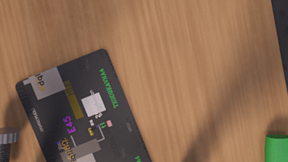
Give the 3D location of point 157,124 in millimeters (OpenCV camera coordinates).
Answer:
(7, 24, 132)

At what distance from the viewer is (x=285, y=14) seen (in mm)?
135

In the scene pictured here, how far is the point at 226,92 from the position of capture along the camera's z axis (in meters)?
0.134

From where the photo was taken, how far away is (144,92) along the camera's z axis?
0.131 metres

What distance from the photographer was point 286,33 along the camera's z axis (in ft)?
0.445

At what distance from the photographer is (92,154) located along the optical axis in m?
0.130

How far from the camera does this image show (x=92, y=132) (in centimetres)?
12.9

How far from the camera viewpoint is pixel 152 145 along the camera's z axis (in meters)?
0.133

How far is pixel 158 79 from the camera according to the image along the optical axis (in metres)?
0.131

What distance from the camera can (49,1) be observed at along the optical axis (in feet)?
0.412

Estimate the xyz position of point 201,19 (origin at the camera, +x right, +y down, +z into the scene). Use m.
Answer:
(0.032, -0.034, 0.131)
